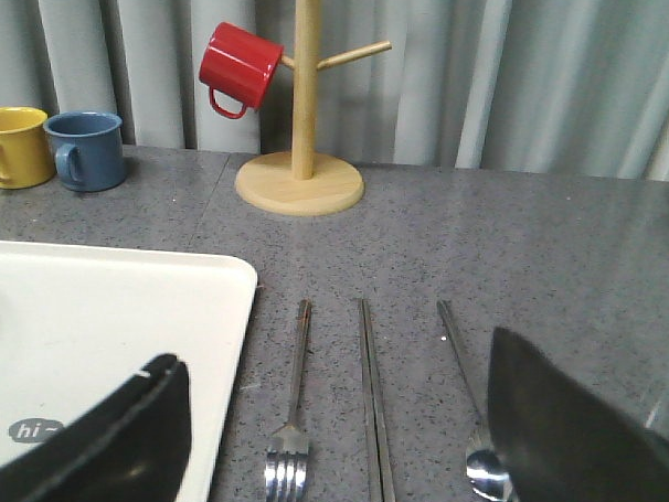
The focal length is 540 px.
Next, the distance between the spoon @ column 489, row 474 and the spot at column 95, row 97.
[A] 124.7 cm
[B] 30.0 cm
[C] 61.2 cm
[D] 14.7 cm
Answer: C
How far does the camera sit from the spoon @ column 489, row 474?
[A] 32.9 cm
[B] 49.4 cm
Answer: A
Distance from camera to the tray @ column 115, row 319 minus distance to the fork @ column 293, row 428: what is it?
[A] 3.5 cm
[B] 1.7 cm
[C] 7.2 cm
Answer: C
